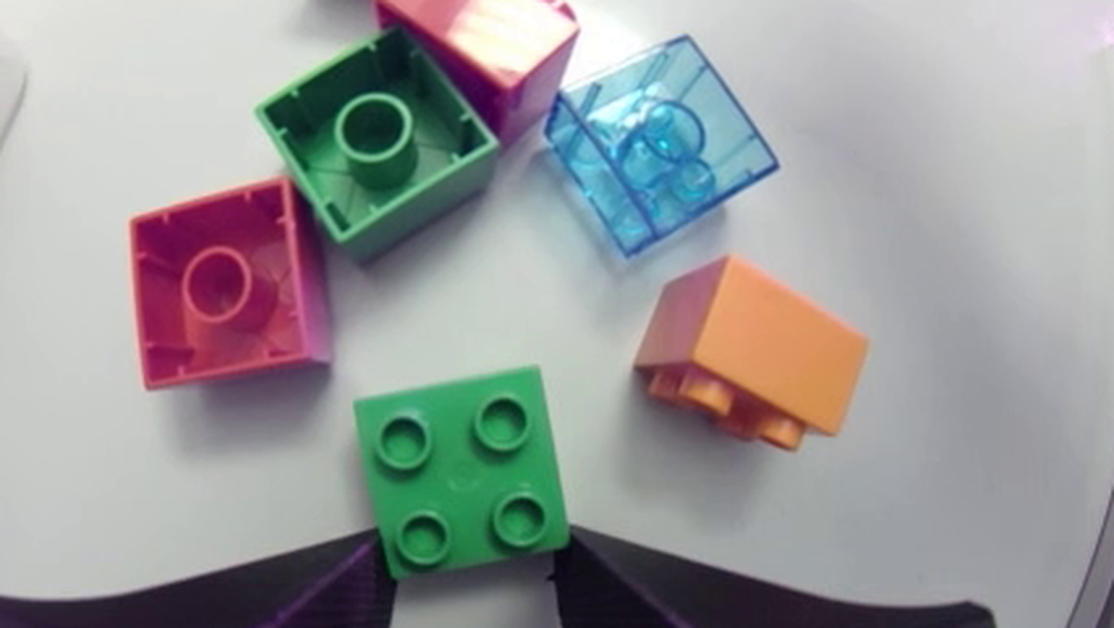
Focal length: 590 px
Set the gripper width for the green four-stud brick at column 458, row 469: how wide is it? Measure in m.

0.032 m.

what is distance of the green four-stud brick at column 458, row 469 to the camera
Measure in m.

0.098 m.

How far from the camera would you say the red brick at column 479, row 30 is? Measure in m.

0.086 m.

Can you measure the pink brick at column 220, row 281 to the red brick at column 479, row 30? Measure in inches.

2.5 in.

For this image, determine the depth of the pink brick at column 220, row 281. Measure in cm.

9.9 cm.

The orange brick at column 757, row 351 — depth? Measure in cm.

8.7 cm.

